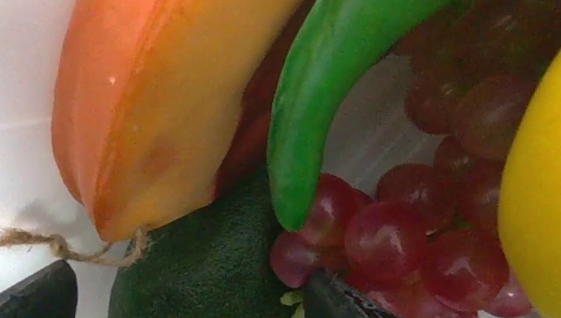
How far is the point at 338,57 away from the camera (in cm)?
8.5

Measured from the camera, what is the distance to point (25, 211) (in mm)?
121

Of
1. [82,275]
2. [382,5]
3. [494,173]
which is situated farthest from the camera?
[82,275]

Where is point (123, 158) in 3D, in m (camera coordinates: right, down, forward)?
(-0.030, 0.000, 0.095)

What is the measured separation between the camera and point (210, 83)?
93 millimetres

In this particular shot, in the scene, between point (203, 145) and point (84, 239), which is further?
point (84, 239)

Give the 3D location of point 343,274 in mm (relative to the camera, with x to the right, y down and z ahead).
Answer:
(15, 28, 127)

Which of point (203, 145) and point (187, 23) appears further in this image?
point (203, 145)

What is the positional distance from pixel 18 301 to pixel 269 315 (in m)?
0.066

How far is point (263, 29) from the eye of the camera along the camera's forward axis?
9.1 centimetres

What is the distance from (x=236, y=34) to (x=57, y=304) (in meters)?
0.081

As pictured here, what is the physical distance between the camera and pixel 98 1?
85 mm

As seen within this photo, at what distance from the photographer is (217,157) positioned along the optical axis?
11.6 cm

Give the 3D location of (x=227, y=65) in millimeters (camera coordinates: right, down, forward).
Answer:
(-10, -16, 92)

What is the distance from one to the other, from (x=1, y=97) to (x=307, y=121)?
0.061 m

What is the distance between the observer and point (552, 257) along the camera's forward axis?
80 millimetres

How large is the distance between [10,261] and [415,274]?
0.102m

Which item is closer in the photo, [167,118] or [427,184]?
[167,118]

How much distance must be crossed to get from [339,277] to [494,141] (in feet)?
0.156

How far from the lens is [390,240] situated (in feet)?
0.371

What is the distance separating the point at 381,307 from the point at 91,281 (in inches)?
3.75

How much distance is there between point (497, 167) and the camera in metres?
0.105

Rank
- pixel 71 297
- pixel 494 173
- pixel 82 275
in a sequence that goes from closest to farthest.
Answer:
pixel 494 173 → pixel 71 297 → pixel 82 275
